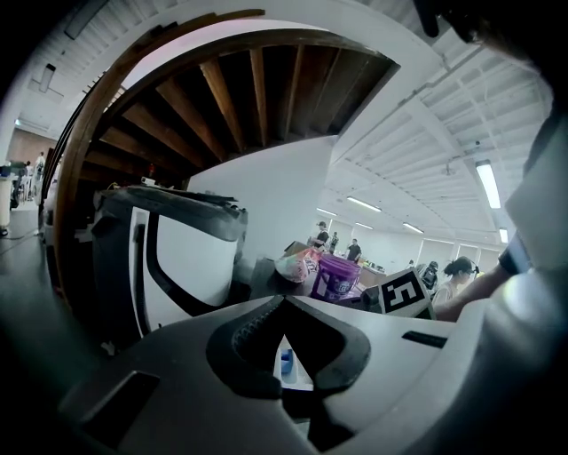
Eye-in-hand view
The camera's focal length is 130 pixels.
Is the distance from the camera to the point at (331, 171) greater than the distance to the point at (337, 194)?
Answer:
No.
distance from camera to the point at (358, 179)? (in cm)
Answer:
Approx. 269 cm.
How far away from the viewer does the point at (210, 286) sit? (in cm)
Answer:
Approx. 45 cm.
